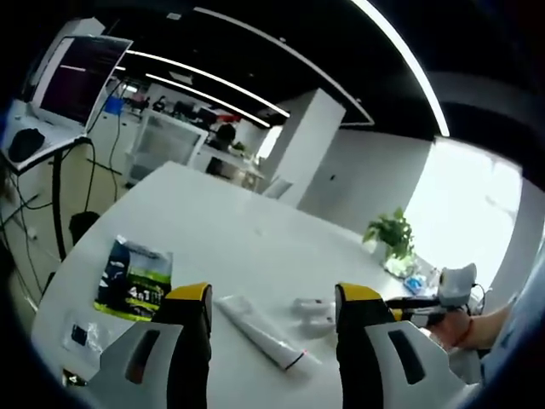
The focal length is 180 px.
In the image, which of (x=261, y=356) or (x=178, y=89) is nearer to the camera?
(x=261, y=356)

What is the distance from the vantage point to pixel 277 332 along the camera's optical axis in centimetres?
21.6

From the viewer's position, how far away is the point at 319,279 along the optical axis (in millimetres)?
482

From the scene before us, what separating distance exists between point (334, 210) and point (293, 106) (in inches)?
91.06

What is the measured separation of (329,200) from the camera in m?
3.551

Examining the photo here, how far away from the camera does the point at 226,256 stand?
1.279ft

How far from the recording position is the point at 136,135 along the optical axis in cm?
79.2

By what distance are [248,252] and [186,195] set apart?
0.320 meters

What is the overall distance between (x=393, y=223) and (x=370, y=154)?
256.9cm

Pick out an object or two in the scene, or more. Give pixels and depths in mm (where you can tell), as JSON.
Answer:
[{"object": "potted plant", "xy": [391, 235], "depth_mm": 988}, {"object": "small bottles", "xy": [315, 312], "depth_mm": 309}, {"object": "white tube", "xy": [260, 333], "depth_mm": 208}, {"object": "small card", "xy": [80, 336]}, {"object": "monitor", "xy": [80, 77]}]

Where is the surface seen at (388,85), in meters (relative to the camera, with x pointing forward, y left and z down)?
(1.883, -1.701, -1.786)

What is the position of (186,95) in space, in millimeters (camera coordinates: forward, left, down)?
(3986, 2510, -3060)

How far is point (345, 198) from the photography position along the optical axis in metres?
3.248

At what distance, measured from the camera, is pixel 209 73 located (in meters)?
3.473

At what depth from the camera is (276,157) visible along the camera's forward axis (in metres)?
3.156

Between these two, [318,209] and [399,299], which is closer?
[399,299]

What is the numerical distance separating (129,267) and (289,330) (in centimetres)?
28.4

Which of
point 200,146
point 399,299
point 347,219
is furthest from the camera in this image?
point 347,219
